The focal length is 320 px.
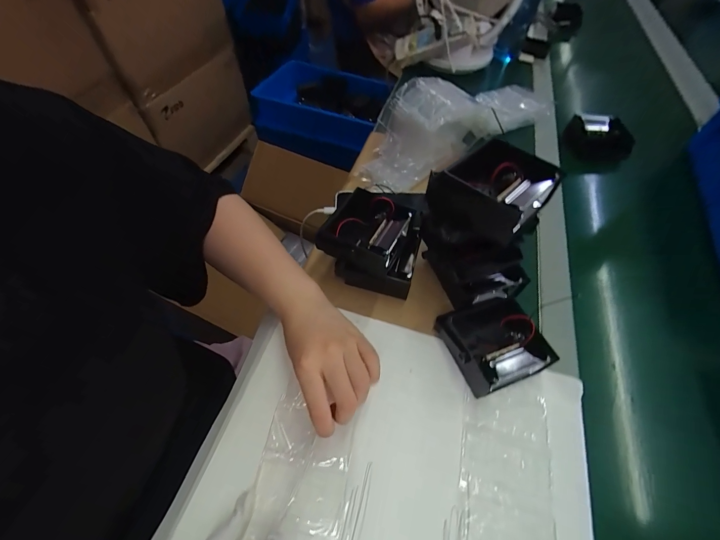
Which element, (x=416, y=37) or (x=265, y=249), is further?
(x=416, y=37)

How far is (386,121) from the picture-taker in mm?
544

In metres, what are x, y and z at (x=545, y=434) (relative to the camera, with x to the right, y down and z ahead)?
(0.185, 0.164, 0.318)

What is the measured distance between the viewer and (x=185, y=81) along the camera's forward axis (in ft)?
4.731

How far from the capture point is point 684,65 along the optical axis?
987 millimetres

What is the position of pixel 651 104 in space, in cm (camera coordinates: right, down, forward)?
(101.3, -57.6, 111.0)

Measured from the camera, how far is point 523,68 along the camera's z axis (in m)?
0.841

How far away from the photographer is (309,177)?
3.242 ft

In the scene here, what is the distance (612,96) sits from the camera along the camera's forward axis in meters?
1.157

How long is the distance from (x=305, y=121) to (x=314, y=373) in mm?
835

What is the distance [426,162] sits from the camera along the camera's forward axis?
0.517 metres

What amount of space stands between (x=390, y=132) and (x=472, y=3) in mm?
465

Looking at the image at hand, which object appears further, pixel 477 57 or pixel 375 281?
pixel 477 57

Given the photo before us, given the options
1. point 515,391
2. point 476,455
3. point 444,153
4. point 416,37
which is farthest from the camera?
point 416,37

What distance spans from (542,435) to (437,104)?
1.484 ft

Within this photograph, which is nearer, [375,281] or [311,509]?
[311,509]

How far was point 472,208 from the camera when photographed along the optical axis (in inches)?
11.75

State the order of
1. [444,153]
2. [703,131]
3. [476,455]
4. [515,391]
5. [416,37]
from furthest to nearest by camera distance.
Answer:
[416,37] > [703,131] > [444,153] > [515,391] > [476,455]

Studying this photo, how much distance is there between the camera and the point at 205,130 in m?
1.534

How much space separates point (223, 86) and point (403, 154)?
1.532 meters

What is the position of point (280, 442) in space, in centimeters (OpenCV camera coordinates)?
(-7.6, 16.4, 30.2)

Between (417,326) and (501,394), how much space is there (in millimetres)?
112

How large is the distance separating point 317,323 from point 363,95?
0.901m
